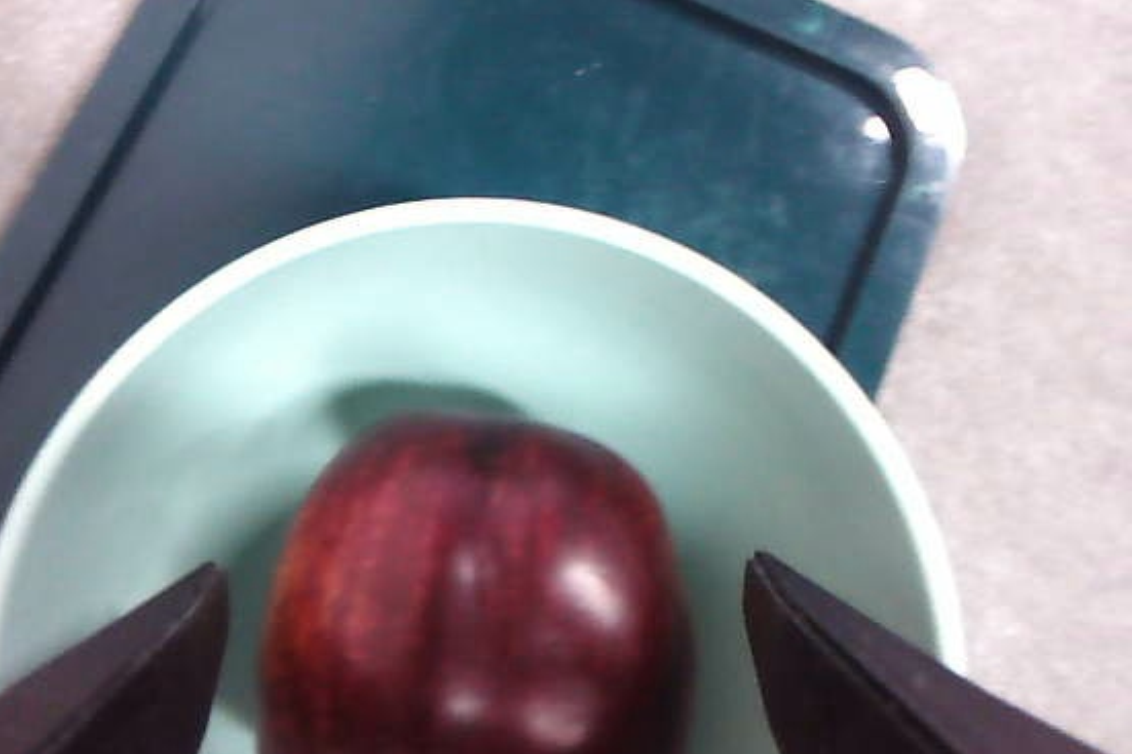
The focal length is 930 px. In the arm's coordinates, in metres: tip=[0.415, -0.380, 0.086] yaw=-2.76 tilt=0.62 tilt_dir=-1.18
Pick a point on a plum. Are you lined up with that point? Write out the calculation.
Plum: pixel (477, 637)
Going straight down, the gripper lands at: (497, 584)
Error right in the image ≈ -0.003 m
Error up in the image ≈ -0.007 m
Image right, in the arm's axes = (cos(yaw), sin(yaw)) = (cos(-2.76), sin(-2.76)) = (-0.928, -0.372)
Image up, in the arm's axes = (-sin(yaw), cos(yaw)) = (0.372, -0.928)
Move = error right · image right + error up · image up = -0.003 · (-0.928, -0.372) + (-0.007) · (0.372, -0.928) = (0.000, 0.008) m
New position = tip + move = (0.415, -0.380) + (0.000, 0.008) = (0.415, -0.372) m
Length of the move = √(0.000² + 0.008²) = 0.008 m
Lined up (within 0.02 m)? 0.008 < 0.02, so yes
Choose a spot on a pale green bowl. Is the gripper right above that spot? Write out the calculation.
Pale green bowl: pixel (740, 379)
Going straight down, the gripper lands at: (497, 584)
Error right in the image ≈ 0.037 m
Error up in the image ≈ 0.030 m
Image right, in the arm's axes = (cos(yaw), sin(yaw)) = (cos(-2.76), sin(-2.76)) = (-0.928, -0.372)
Image up, in the arm's axes = (-sin(yaw), cos(yaw)) = (0.372, -0.928)
Move = error right · image right + error up · image up = 0.037 · (-0.928, -0.372) + 0.030 · (0.372, -0.928) = (-0.023, -0.042) m
New position = tip + move = (0.415, -0.380) + (-0.023, -0.042) = (0.392, -0.422) m
Length of the move = √((-0.023)² + (-0.042)²) = 0.048 m
Lined up (within 0.02 m)? 0.048 ≥ 0.02, so no
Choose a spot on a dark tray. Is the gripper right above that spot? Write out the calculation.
Dark tray: pixel (494, 70)
Going straight down, the gripper lands at: (497, 584)
Error right in the image ≈ -0.001 m
Error up in the image ≈ 0.106 m
Image right, in the arm's axes = (cos(yaw), sin(yaw)) = (cos(-2.76), sin(-2.76)) = (-0.928, -0.372)
Image up, in the arm's axes = (-sin(yaw), cos(yaw)) = (0.372, -0.928)
Move = error right · image right + error up · image up = -0.001 · (-0.928, -0.372) + 0.106 · (0.372, -0.928) = (0.040, -0.098) m
New position = tip + move = (0.415, -0.380) + (0.040, -0.098) = (0.455, -0.478) m
Length of the move = √(0.040² + (-0.098)²) = 0.106 m
Lined up (within 0.02 m)? 0.106 ≥ 0.02, so no
